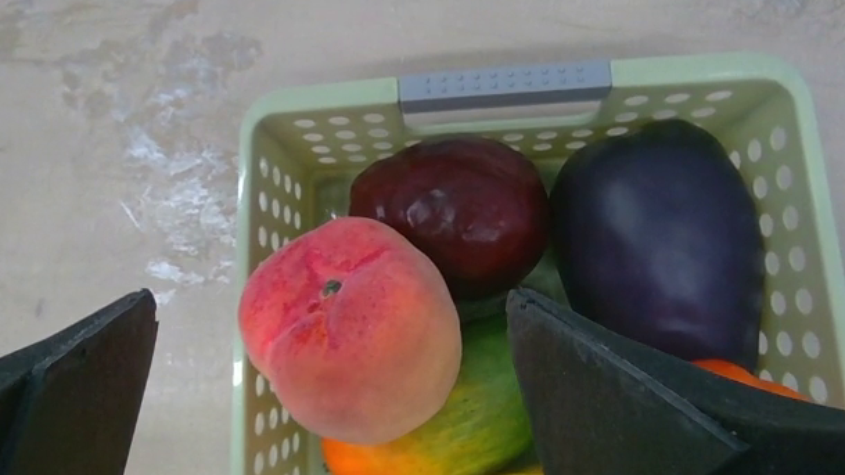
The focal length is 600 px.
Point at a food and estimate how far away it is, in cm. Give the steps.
Location: (455, 191)
Edge pixels: (398, 154), (535, 264)
Span in the image = sqrt((535 - 398)**2 + (264 - 154)**2) = 176 px
Physical span ~ 7.2 cm
Distance = focal length * physical span / span in the image = 600 * 7.2 / 176 = 24.5 cm
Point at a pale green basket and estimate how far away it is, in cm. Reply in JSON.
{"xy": [320, 129], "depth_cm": 26.2}
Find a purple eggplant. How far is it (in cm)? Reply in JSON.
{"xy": [655, 219], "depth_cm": 22.0}
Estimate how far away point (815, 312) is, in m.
0.204
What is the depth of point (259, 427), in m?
0.235
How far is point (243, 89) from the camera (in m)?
0.342
